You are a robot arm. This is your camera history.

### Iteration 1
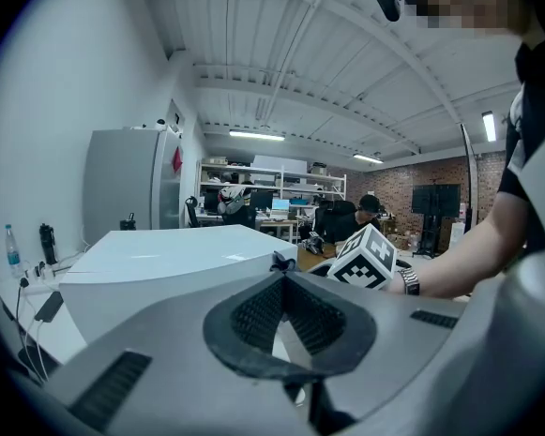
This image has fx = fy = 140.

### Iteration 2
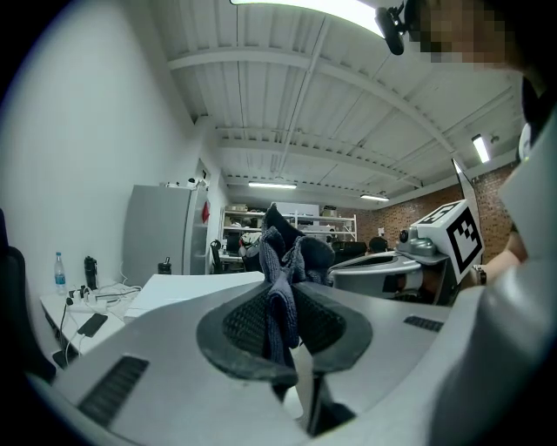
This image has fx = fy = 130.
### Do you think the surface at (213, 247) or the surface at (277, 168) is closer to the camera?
The surface at (213, 247)

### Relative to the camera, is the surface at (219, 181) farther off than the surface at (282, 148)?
Yes

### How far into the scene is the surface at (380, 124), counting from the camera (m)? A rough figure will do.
1.5 m

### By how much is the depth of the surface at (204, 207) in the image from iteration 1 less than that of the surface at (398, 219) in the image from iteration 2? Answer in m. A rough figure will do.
0.7 m

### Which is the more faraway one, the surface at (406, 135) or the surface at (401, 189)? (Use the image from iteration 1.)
The surface at (401, 189)

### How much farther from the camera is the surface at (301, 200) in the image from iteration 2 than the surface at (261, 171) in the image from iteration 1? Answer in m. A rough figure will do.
0.7 m

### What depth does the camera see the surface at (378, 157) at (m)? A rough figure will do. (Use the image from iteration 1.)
3.4 m

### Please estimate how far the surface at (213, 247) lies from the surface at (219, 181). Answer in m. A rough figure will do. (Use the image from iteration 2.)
1.8 m

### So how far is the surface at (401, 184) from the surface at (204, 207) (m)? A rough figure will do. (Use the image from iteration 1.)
5.5 m

